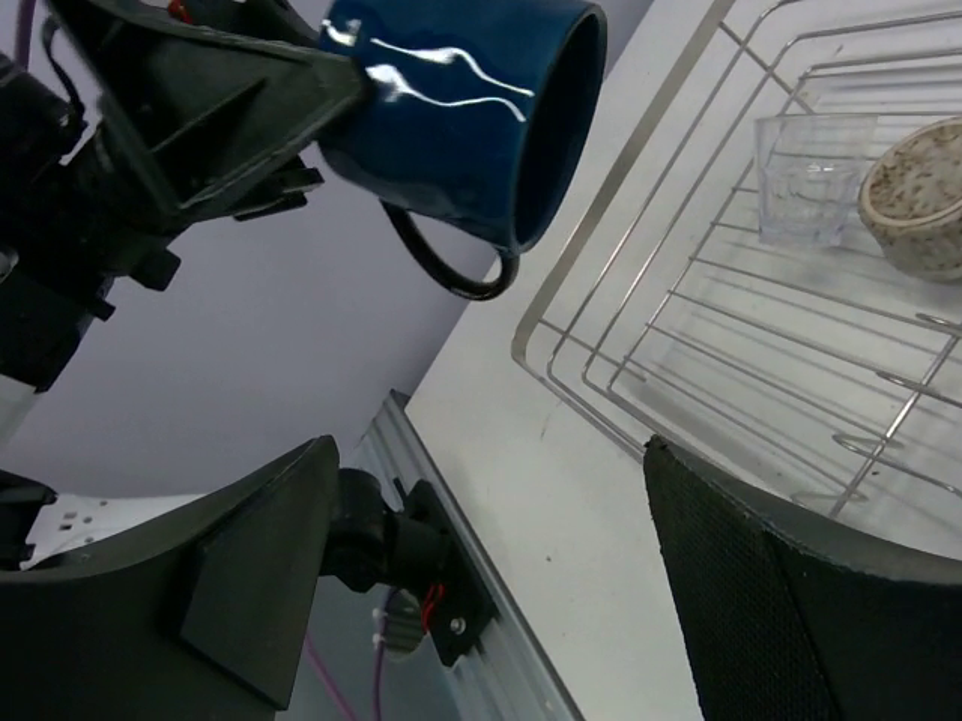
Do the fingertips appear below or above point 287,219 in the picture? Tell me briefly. In the picture, the fingertips are below point 287,219.
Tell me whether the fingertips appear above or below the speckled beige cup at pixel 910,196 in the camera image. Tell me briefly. In the camera image, the fingertips are below the speckled beige cup at pixel 910,196.
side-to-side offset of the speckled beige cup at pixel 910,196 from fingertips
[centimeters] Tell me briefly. Best guess: 19.9 cm to the right.
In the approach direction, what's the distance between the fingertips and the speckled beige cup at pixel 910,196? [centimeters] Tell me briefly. 16.0 cm ahead.
